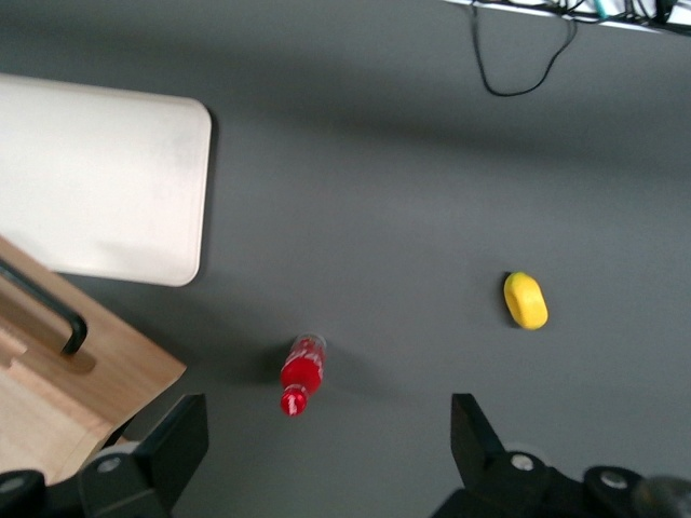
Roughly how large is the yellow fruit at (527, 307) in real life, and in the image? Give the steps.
True size ≈ 8.6 cm
Edge pixels: (514, 272), (535, 329)
Size in pixels = √((535 − 514)² + (329 − 272)²) = 61 px
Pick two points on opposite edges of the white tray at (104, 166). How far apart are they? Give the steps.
True size ≈ 27.6 cm
Edge pixels: (86, 275), (109, 88)
Size in pixels = √((109 − 86)² + (275 − 88)²) = 188 px
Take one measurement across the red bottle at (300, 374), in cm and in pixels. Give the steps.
True size ≈ 5.1 cm
Edge pixels: (282, 368), (321, 381)
Size in pixels = √((321 − 282)² + (381 − 368)²) = 41 px
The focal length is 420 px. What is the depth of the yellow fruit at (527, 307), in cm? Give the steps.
Distance = focal length × true size / size in pixels = 420 × 8.6 / 61 = 59.2 cm
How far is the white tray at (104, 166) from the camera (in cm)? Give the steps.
Distance = focal length × true size / size in pixels = 420 × 27.6 / 188 = 61.7 cm
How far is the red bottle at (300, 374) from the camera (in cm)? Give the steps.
Distance = focal length × true size / size in pixels = 420 × 5.1 / 41 = 52.2 cm
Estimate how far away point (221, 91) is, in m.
0.598
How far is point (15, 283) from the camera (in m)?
0.351
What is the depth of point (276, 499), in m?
0.667
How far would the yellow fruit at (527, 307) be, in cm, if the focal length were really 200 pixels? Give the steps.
Distance = focal length × true size / size in pixels = 200 × 8.6 / 61 = 28.2 cm
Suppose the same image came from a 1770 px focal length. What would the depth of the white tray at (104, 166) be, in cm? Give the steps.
Distance = focal length × true size / size in pixels = 1770 × 27.6 / 188 = 259.9 cm
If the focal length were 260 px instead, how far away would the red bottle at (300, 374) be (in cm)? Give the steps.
Distance = focal length × true size / size in pixels = 260 × 5.1 / 41 = 32.3 cm
